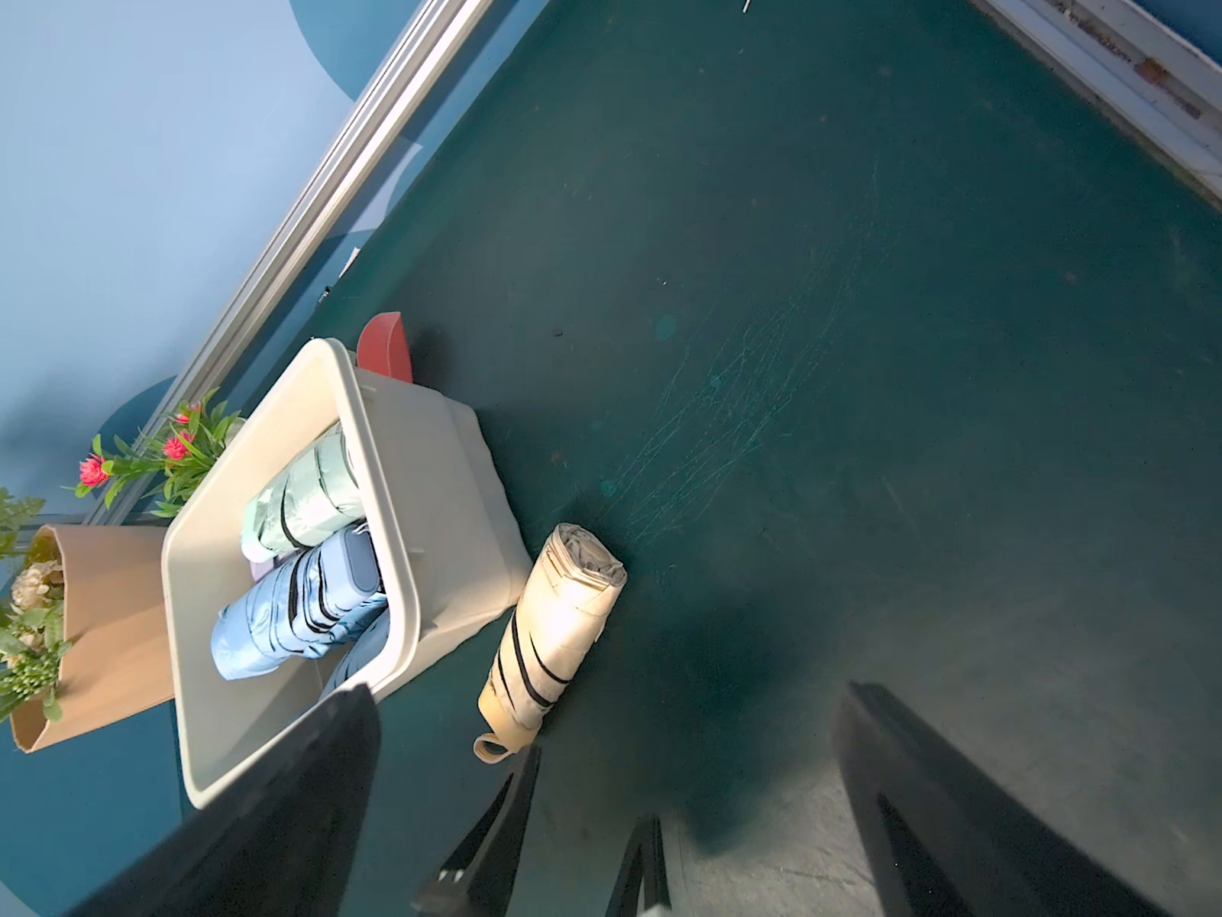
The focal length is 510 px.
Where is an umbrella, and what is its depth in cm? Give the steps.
Location: (554, 628)
Edge pixels: (505, 631), (580, 665)
Size in the image = sqrt((580 - 505)**2 + (665 - 631)**2) = 82 px
Real size ~ 5.9 cm
Depth = focal length * real size / size in the image = 510 * 5.9 / 82 = 36.7 cm
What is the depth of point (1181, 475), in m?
0.22
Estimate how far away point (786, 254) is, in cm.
32.8
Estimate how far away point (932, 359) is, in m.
0.28
